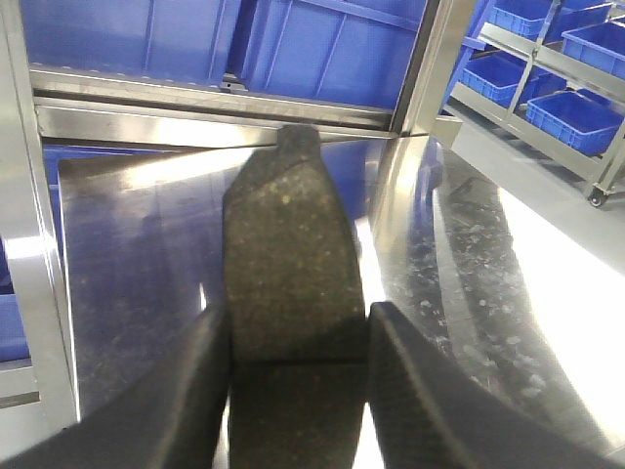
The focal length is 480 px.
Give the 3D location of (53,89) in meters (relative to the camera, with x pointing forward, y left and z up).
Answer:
(0.603, 0.307, 0.154)

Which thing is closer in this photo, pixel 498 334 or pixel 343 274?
pixel 343 274

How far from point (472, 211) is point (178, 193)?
394mm

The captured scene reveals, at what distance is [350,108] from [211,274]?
45.2 cm

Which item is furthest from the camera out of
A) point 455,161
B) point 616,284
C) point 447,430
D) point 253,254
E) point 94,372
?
point 455,161

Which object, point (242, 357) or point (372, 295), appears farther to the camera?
point (372, 295)

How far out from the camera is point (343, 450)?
4.85 inches

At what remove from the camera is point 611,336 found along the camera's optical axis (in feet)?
1.632

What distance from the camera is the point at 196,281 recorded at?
1.531ft

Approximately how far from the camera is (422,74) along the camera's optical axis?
2.566ft

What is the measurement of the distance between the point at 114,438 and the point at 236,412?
0.054 meters

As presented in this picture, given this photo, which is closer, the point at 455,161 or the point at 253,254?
the point at 253,254

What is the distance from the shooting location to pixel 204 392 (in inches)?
3.43

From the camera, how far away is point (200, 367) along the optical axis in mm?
87

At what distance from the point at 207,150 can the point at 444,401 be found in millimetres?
645

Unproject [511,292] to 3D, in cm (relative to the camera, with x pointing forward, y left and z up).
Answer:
(53.0, -23.1, -8.7)

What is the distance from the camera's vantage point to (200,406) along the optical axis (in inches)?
3.28

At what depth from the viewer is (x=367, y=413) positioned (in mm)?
120

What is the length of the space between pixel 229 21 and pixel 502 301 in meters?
0.546

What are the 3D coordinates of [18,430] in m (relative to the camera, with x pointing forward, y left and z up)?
(1.015, 0.591, -0.456)

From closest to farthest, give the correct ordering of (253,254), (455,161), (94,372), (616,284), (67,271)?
(253,254) < (94,372) < (67,271) < (616,284) < (455,161)

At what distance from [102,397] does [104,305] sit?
92 millimetres

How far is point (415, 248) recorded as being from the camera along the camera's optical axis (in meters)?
0.572
